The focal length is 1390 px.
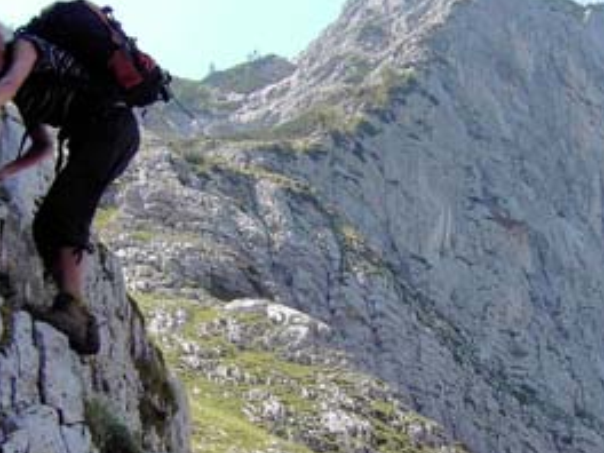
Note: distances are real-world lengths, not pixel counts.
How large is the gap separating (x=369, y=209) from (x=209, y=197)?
17.1 m

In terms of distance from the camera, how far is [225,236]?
5971 cm

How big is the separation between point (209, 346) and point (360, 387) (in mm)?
5142

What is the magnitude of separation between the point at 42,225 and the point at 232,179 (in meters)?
55.5

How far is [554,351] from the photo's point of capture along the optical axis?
78.7 m

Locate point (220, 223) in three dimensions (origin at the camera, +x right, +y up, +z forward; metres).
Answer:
(-3.53, 0.14, 60.63)

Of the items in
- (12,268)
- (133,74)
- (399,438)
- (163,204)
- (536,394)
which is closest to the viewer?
(133,74)

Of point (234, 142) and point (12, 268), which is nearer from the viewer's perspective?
point (12, 268)

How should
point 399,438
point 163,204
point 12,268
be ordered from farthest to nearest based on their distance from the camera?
point 163,204, point 399,438, point 12,268

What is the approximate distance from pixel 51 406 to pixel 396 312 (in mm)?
49826

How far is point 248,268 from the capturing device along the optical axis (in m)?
58.1

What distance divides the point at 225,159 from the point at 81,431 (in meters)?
58.3

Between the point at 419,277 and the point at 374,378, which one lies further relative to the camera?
the point at 419,277

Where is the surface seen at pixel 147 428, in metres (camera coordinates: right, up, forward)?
(-2.11, -2.77, 18.91)

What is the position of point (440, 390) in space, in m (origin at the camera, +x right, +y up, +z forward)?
(6.17, -7.29, 61.42)

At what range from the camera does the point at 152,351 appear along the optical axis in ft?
67.5

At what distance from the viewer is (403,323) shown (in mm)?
62379

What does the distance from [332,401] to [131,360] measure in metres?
23.6

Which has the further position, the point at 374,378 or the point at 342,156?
the point at 342,156

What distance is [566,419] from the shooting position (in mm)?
71892

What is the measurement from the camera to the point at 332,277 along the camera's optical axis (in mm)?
62176

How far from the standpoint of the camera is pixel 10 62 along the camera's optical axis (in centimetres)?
969

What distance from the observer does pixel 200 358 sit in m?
43.8
